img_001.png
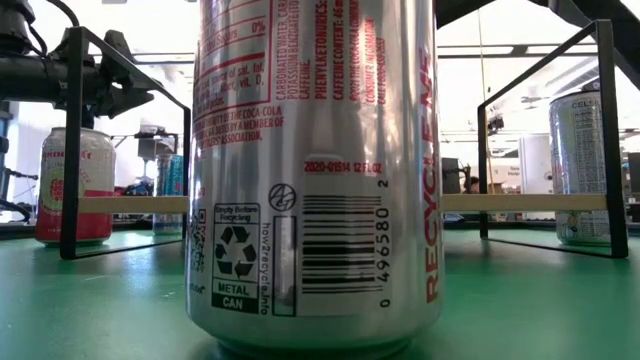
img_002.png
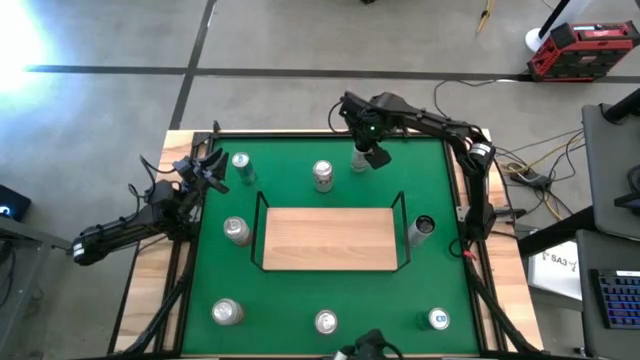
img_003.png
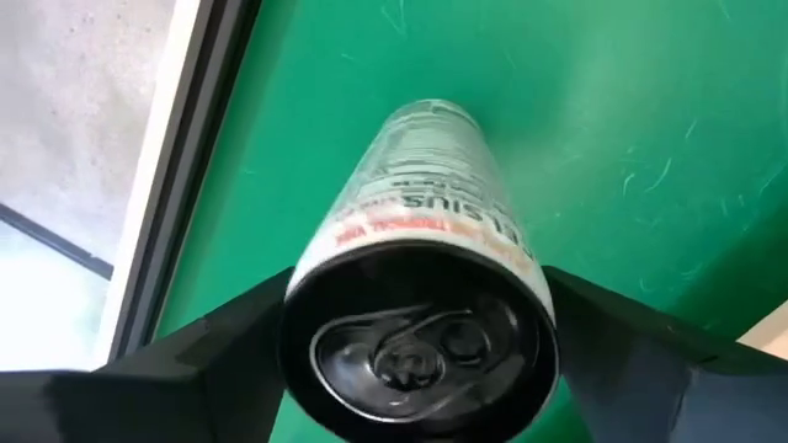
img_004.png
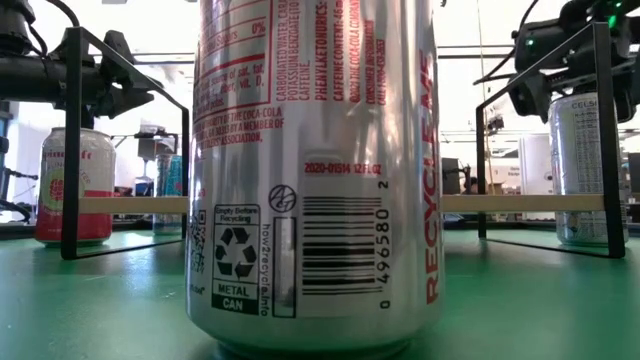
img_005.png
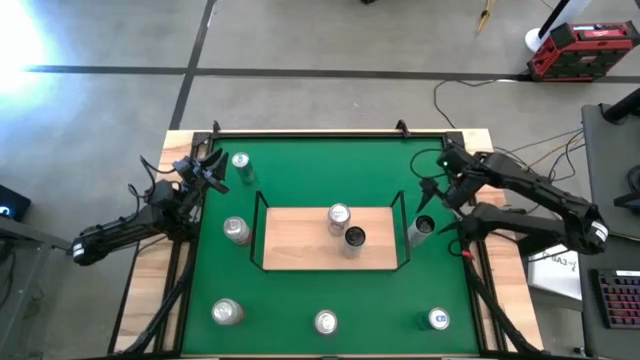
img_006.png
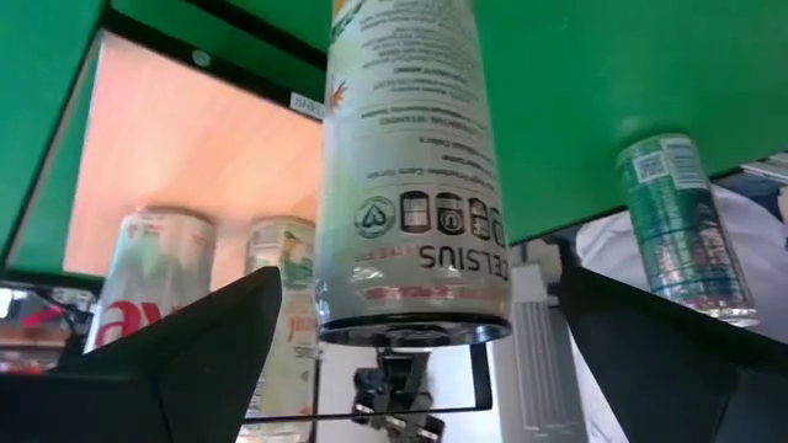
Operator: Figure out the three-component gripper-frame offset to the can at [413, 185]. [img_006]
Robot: 0.5 cm left; 2.8 cm up; 0.5 cm forward
